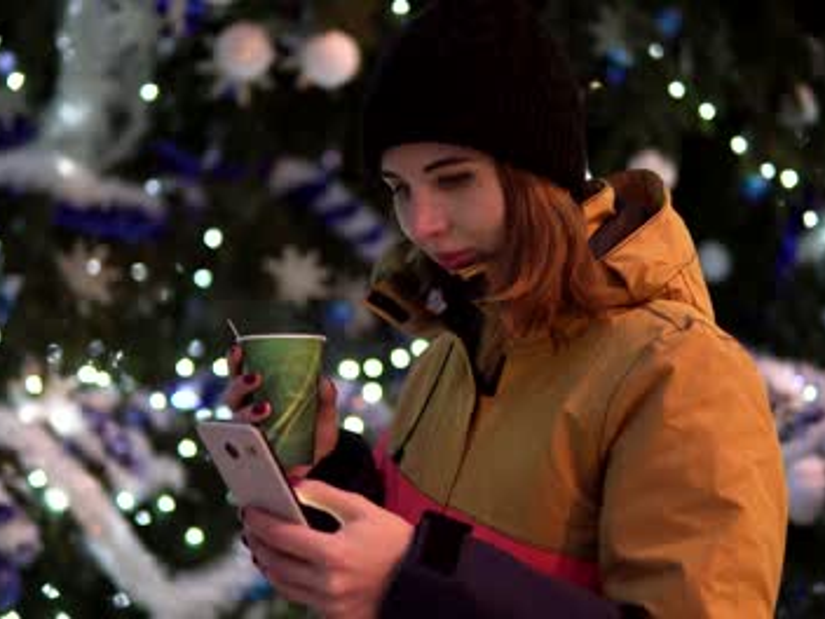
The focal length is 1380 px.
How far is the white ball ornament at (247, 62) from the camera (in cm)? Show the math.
Edge pixels: (244, 21), (244, 104)
True span ~ 16.8 cm
Span in the image = 104 - 21 = 83 px
Distance = focal length * true span / span in the image = 1380 * 16.8 / 83 = 279.3 cm
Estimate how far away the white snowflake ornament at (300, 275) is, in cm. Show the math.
Edge pixels: (264, 269), (328, 269)
True span ~ 13.6 cm
Span in the image = 328 - 264 = 64 px
Distance = focal length * true span / span in the image = 1380 * 13.6 / 64 = 293.2 cm
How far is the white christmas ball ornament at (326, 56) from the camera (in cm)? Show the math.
Edge pixels: (299, 59), (361, 59)
True span ~ 12.3 cm
Span in the image = 361 - 299 = 62 px
Distance = focal length * true span / span in the image = 1380 * 12.3 / 62 = 273.8 cm
